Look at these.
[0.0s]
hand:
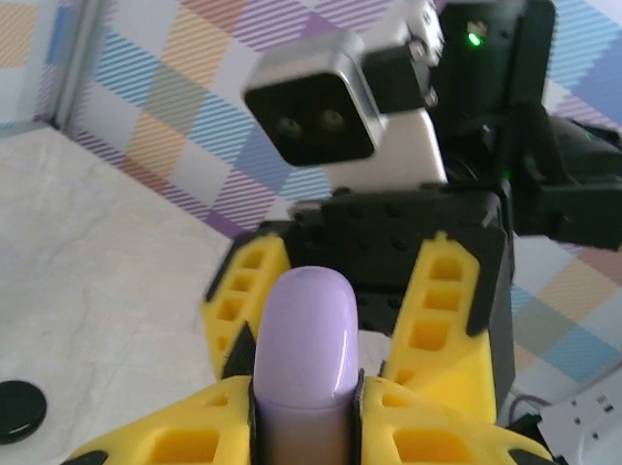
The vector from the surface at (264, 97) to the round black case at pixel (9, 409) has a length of 32.1 cm.
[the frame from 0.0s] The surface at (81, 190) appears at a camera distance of 58.7 cm.
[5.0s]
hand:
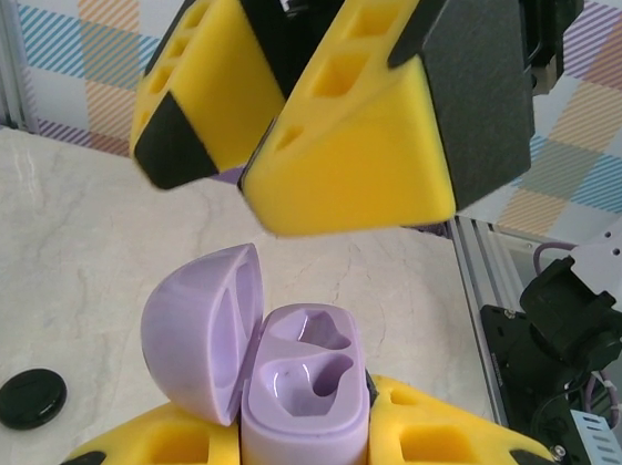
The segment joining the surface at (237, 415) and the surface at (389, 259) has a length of 54.9 cm.
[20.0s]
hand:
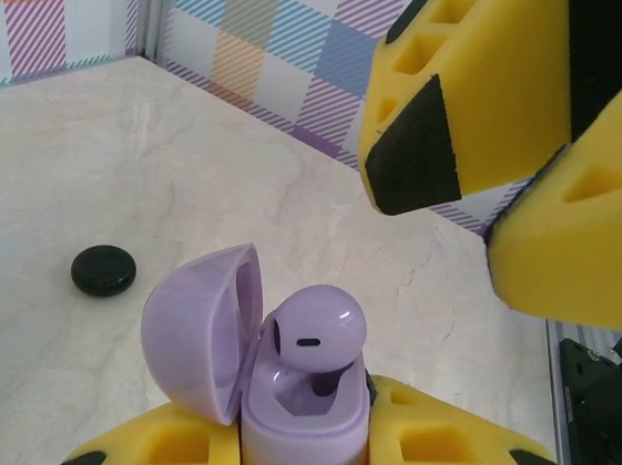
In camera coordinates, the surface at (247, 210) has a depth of 49.6 cm.
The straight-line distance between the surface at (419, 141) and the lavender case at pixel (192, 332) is 5.4 cm.
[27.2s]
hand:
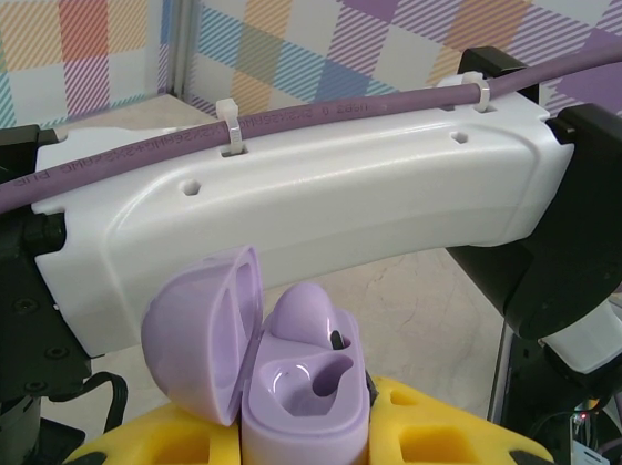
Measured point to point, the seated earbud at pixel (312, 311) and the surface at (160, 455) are 3.6 cm apart.
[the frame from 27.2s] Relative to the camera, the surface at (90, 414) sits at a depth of 35.0 cm.
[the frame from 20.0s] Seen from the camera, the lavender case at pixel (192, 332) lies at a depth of 6.1 cm.
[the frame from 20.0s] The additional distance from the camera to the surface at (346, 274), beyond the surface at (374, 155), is 39.0 cm.
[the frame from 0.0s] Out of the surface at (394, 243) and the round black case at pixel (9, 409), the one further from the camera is the round black case at pixel (9, 409).
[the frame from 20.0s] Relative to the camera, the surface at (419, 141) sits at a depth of 8.4 cm.
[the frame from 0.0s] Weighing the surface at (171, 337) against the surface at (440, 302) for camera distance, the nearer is the surface at (440, 302).
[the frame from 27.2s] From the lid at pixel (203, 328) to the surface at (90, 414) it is 36.0 cm.
